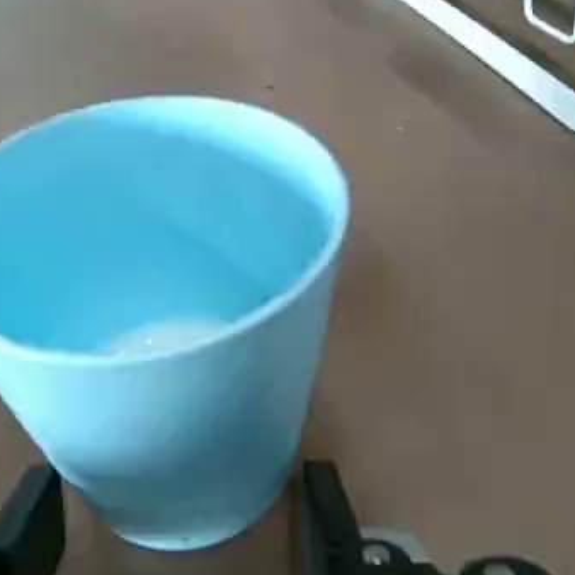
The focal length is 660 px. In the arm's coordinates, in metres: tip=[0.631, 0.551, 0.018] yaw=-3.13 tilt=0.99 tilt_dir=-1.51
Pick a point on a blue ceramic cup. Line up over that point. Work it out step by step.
Blue ceramic cup: pixel (169, 421)
Where the gripper would land: (190, 508)
Error right in the image ≈ 0.005 m, after correcting for the viewing angle (in raw pixels, the point is left of the landing spot)
Error up in the image ≈ -0.022 m, after correcting for the viewing angle (in raw pixels, the point is above the landing spot)
Image right, in the arm's axes = (cos(yaw), sin(yaw)) = (cos(-3.13), sin(-3.13)) = (-1.000, -0.012)
Image up, in the arm's axes = (-sin(yaw), cos(yaw)) = (0.012, -1.000)
Move = error right × image right + error up × image up = 0.005 × (-1.000, -0.012) + (-0.022) × (0.012, -1.000) = (-0.005, 0.022) m
Target = tip + move = (0.631, 0.551) + (-0.005, 0.022) = (0.626, 0.573) m
Length of the move = √((-0.005)² + 0.022²) = 0.023 m
Lined up before the move (within 0.02 m)? 0.023 ≥ 0.02, so no
